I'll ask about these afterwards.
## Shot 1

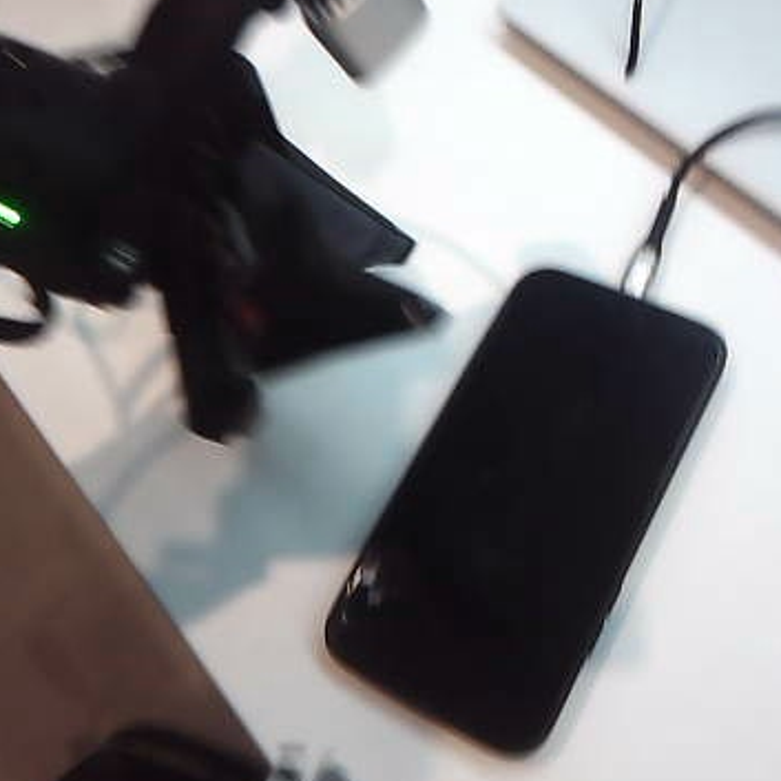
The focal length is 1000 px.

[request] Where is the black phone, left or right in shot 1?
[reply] Right.
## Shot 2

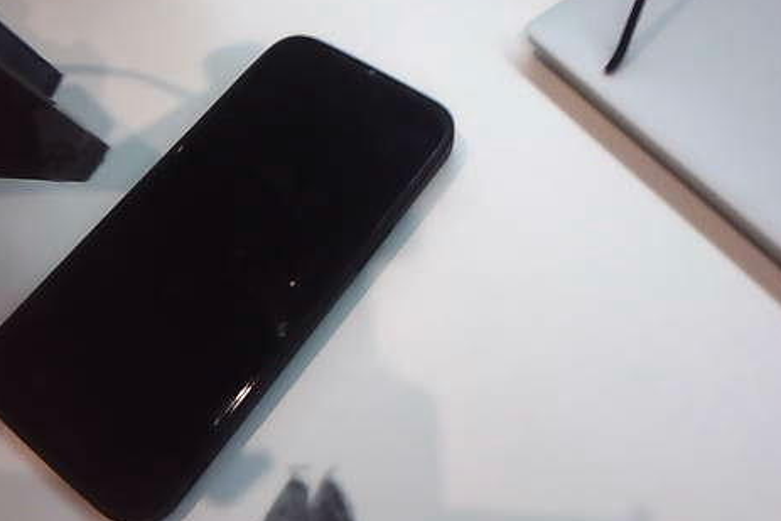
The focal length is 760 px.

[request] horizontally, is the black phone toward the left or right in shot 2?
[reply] Left.
